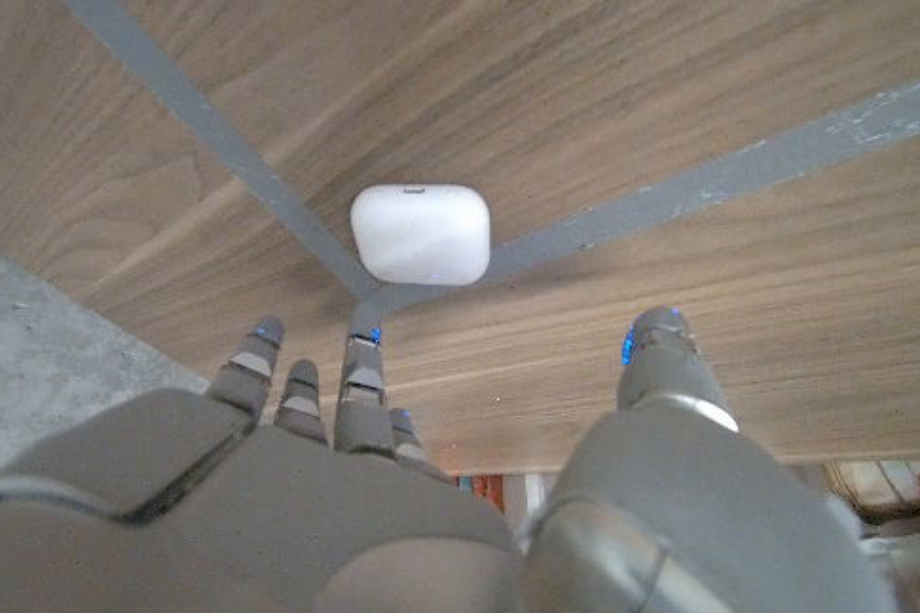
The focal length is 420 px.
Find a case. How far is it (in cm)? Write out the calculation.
Position in the image: (420, 232)
Endpoints: (353, 235), (490, 235)
Apparent span = 490 - 353 = 137 px
Real span ≈ 5.8 cm
Depth = focal length · real span / apparent span = 420 · 5.8 / 137 = 17.8 cm
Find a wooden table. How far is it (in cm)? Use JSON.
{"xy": [714, 95], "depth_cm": 13.1}
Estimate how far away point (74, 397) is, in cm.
30.8
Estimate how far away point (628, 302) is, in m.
0.208
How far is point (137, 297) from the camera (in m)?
0.293
